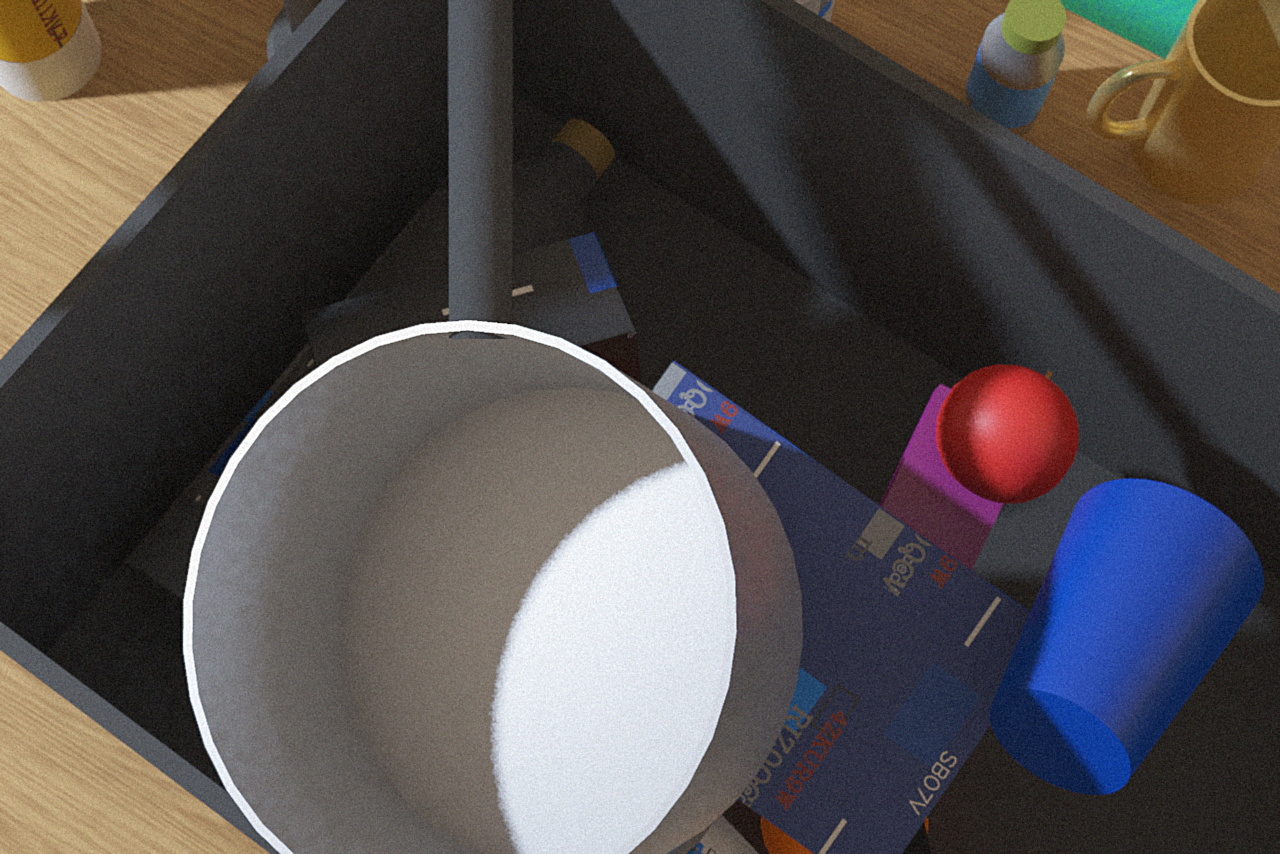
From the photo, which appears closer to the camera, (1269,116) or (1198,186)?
(1269,116)

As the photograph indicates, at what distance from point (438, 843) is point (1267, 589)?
17.61 inches

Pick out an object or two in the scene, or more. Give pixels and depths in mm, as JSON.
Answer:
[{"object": "cup", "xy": [1122, 632], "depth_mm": 659}, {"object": "mug", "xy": [1198, 115], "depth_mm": 914}]

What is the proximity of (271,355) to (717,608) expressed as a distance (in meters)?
0.321

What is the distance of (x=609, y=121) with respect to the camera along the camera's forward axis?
37.52 inches

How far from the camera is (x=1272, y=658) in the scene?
0.896 meters

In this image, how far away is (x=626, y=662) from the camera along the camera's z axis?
707 millimetres

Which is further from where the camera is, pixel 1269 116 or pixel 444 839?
pixel 1269 116

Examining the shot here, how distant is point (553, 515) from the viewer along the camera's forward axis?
724 millimetres

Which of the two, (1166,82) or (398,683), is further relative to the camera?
(1166,82)

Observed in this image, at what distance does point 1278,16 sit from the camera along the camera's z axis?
92.6cm

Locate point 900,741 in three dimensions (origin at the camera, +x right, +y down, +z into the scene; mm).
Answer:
(103, 124, 722)

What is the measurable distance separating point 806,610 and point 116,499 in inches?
13.28

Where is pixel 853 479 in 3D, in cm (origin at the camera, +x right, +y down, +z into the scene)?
(10.8, 2.7, 92.4)

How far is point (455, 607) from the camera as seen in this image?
0.731 meters

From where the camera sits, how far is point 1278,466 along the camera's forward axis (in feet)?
2.689

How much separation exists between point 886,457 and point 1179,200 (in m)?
0.222

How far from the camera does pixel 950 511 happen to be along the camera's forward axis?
806 millimetres
